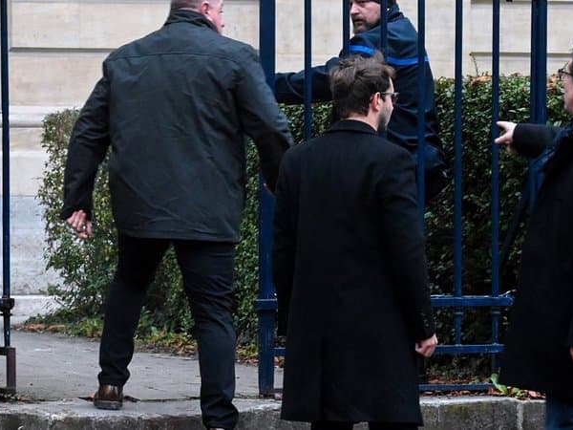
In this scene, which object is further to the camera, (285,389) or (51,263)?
(51,263)

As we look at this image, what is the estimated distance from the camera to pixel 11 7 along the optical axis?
22700 millimetres

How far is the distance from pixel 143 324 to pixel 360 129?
29.0 feet

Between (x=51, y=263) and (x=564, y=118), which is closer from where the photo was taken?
(x=564, y=118)

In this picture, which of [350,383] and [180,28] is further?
[180,28]

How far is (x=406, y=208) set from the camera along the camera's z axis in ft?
28.6

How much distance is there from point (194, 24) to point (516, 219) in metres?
1.46

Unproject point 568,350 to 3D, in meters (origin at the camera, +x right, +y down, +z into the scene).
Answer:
(0.87, 0.42, 8.87)

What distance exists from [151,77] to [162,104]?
0.14 m

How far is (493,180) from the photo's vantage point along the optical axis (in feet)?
39.3

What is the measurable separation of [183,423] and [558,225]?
8.24 ft

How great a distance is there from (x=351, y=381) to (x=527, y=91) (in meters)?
4.27

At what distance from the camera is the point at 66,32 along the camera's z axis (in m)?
23.2

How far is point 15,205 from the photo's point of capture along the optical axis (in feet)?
71.6

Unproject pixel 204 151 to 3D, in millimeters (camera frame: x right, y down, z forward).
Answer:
(-295, -230, 10421)

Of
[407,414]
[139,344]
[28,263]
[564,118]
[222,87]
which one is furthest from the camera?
[28,263]

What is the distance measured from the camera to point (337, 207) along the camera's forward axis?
8854 millimetres

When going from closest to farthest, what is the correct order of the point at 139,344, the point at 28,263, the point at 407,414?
the point at 407,414 → the point at 139,344 → the point at 28,263

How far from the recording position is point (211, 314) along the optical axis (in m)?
10.5

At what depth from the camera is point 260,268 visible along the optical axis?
11831 mm

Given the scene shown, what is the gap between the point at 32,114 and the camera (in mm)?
22577

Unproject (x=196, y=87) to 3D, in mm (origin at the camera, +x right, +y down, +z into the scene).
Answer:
(-328, -463, 10467)

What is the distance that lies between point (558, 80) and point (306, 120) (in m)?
2.00
